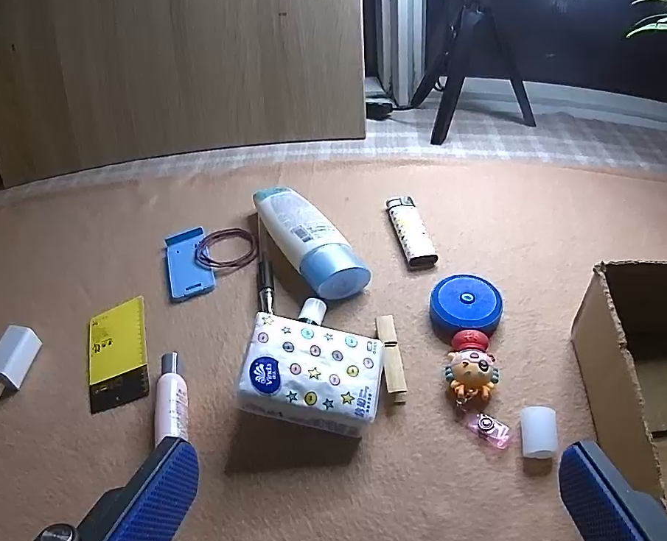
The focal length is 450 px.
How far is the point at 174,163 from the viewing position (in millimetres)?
513

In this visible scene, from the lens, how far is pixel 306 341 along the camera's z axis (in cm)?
24.7

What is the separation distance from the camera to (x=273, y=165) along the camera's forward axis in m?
0.462

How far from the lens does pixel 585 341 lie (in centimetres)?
24.6

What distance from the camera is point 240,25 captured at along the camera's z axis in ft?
1.441

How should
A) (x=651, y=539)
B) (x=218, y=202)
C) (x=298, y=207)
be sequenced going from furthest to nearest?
(x=218, y=202), (x=298, y=207), (x=651, y=539)

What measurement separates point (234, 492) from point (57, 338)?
212mm

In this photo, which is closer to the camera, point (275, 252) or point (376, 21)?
point (275, 252)

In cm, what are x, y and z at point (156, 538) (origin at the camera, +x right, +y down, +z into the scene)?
(-3.8, 5.4, 7.7)

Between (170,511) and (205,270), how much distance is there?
281 millimetres

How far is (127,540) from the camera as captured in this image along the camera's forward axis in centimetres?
6.7

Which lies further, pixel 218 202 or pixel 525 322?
pixel 218 202

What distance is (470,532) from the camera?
19.5 centimetres

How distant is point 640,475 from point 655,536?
0.140 meters

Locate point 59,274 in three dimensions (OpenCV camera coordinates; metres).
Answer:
(-0.266, -0.002, 0.383)

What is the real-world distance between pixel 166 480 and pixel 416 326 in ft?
0.758

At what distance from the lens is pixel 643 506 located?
0.208 feet

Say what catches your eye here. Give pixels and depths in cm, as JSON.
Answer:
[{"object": "wooden clothespin", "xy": [392, 358], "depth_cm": 26.6}, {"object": "lighter", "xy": [412, 242], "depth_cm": 34.5}, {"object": "dark pen", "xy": [266, 282], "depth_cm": 32.9}, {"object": "large lotion bottle", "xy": [312, 252], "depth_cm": 31.8}, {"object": "blue holder", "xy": [189, 266], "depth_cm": 35.9}, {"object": "tissue pack", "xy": [312, 381], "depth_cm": 23.3}]
